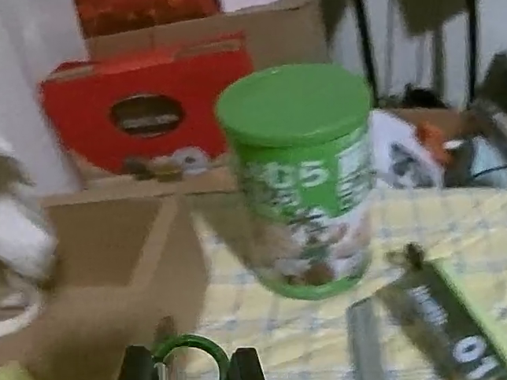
Q1. Roughly how long would you say the green canister at (294,123) is in centimeters?
A1. Around 16.7 cm

Q2. how wide is the green canister at (294,123), more than 4 cm? Write 1 for yes and 0 for no.
A2. 1

Q3. How far does the camera sit from the green canister at (294,123) in centimeters?
A3. Around 27.0 cm

